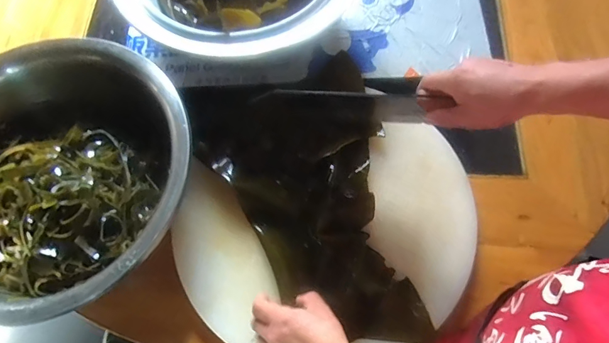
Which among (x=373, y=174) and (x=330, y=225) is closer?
(x=330, y=225)

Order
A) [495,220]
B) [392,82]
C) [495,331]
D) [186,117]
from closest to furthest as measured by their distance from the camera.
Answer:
[495,331] < [186,117] < [495,220] < [392,82]

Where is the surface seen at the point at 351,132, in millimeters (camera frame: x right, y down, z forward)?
(77, -62, 670)

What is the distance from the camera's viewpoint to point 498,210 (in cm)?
65.2

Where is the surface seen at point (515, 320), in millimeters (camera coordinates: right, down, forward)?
(206, 146, 397)

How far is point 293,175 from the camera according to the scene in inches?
25.77

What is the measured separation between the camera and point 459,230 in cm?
62.5

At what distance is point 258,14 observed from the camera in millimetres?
680

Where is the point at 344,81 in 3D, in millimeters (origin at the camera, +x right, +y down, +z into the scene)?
(66, -149, 693)

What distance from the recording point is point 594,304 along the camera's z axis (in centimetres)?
31.8

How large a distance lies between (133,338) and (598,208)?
29.16 inches

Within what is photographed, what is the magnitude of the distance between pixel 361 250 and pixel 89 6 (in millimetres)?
713

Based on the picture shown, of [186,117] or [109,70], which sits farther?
[109,70]

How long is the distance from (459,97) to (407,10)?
389 mm

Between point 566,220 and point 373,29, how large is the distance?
0.464m

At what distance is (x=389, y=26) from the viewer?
2.535 ft

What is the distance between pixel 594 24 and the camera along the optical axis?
788 mm

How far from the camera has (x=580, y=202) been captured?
2.141ft

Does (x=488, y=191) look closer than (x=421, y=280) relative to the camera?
No

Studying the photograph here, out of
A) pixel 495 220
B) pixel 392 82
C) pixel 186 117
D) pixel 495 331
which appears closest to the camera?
pixel 495 331

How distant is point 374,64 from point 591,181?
409 mm

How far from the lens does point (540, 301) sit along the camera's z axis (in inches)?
15.09

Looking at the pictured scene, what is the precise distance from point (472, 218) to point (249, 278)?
0.351 meters
